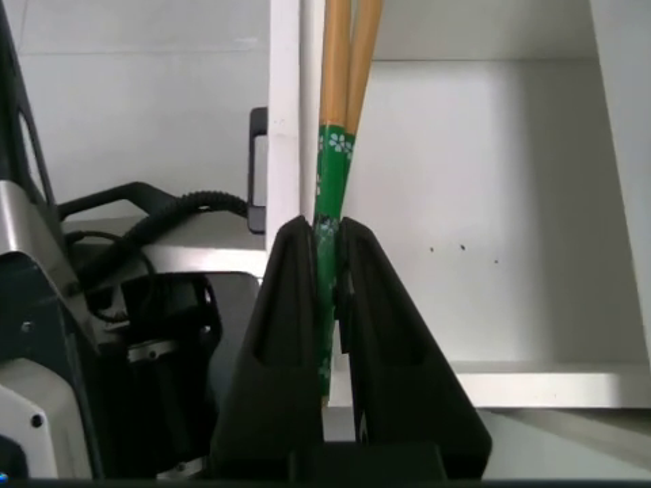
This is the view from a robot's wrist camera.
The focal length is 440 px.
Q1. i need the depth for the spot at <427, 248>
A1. About 0.40 m

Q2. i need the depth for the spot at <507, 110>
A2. About 0.42 m

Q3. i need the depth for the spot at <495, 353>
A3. About 0.38 m

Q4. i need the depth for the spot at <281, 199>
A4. About 0.23 m

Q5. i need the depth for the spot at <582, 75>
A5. About 0.43 m

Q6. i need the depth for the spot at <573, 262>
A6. About 0.39 m

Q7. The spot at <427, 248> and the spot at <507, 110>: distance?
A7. About 0.15 m

